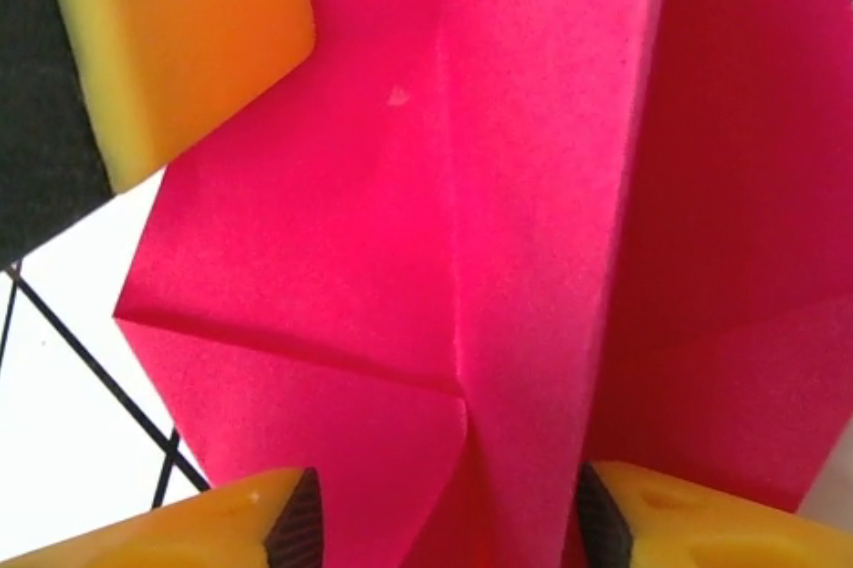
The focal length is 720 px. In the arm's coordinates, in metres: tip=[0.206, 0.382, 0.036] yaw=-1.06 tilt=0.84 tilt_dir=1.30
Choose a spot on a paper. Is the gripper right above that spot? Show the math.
Paper: pixel (380, 282)
Going straight down, the gripper lands at: (480, 490)
Offset right in the image ≈ -0.011 m
Offset up in the image ≈ 0.028 m
Image right, in the arm's axes = (cos(yaw), sin(yaw)) = (cos(-1.06), sin(-1.06)) = (0.489, -0.872)
Image up, in the arm's axes = (-sin(yaw), cos(yaw)) = (0.872, 0.489)
Move = offset right × image right + offset up × image up = -0.011 × (0.489, -0.872) + 0.028 × (0.872, 0.489) = (0.019, 0.023) m
Goal = tip + move = (0.206, 0.382) + (0.019, 0.023) = (0.225, 0.405) m
Distance to move = √(0.019² + 0.023²) = 0.030 m
Lined up (within 0.02 m)? 0.030 ≥ 0.02, so no
